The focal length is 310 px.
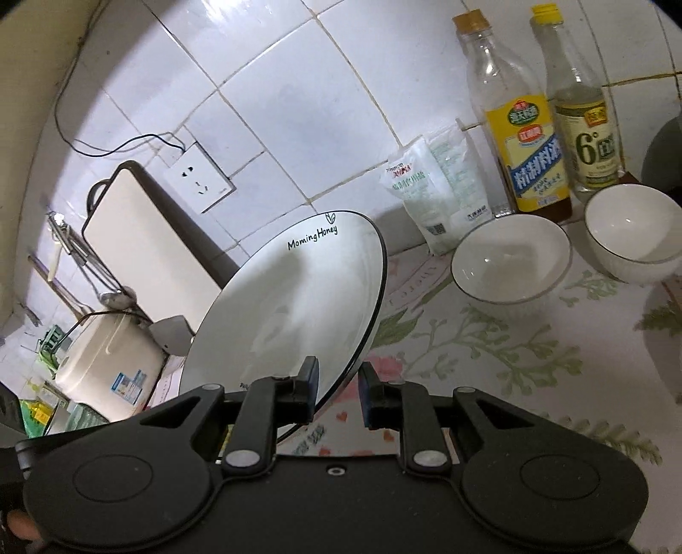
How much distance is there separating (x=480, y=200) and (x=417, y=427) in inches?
13.37

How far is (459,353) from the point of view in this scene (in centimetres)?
28.9

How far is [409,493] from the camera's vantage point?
4.8 cm

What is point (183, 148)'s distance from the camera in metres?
0.39

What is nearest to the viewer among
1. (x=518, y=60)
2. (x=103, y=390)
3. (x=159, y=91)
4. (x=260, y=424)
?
(x=260, y=424)

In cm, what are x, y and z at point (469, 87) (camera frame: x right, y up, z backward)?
(14.8, 23.1, -27.2)

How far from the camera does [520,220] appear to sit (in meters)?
0.28

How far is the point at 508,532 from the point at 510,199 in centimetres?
39.2

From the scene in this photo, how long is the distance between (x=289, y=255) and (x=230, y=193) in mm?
244

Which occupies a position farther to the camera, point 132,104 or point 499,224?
point 132,104

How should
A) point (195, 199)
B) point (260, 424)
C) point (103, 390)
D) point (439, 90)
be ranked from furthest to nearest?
point (103, 390), point (195, 199), point (439, 90), point (260, 424)

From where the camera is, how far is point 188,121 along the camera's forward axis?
0.35 metres

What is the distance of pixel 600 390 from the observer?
0.18 m

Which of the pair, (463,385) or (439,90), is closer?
(463,385)

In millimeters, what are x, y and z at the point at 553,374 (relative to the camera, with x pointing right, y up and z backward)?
(183, -66, -215)

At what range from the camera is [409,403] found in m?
0.08

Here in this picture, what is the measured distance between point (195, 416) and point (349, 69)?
364 mm

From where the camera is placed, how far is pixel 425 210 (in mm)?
353

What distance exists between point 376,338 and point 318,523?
1.086ft

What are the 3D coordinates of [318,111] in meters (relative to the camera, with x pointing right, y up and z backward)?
(-0.020, 0.221, -0.334)

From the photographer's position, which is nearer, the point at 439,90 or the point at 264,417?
the point at 264,417

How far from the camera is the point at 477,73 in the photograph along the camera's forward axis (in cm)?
24.1

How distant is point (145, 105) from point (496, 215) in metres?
0.51
